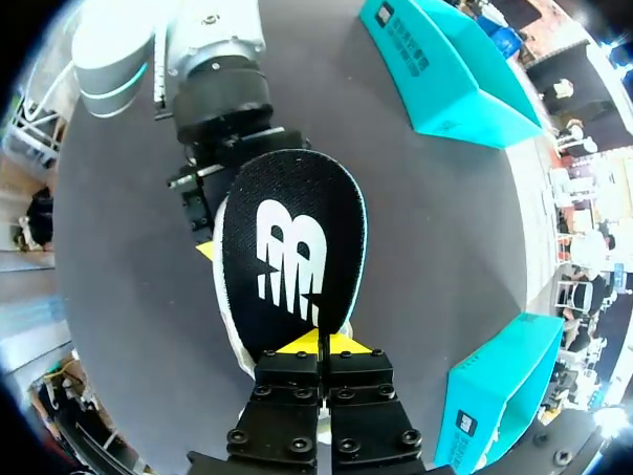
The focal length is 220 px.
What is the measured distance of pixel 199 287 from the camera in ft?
0.735

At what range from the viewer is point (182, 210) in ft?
0.739

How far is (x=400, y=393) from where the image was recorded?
267 mm

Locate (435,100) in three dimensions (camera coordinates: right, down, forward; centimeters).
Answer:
(16.5, -19.8, 23.5)

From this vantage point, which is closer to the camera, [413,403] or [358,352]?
[358,352]

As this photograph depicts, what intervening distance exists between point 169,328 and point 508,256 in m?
0.616

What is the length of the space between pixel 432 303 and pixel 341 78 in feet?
1.231

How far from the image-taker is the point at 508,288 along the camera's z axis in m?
0.338

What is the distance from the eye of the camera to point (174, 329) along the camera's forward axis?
212mm

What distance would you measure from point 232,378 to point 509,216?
1.964 ft

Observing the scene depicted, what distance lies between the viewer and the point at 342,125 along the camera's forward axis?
274 mm

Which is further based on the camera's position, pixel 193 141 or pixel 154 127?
pixel 154 127

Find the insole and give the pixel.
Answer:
[295,243]

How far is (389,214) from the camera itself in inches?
10.99

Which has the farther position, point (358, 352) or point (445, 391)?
point (445, 391)

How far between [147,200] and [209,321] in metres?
0.168

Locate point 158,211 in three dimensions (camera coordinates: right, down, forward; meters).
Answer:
(-0.192, -0.034, 0.218)

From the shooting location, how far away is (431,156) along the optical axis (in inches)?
11.97
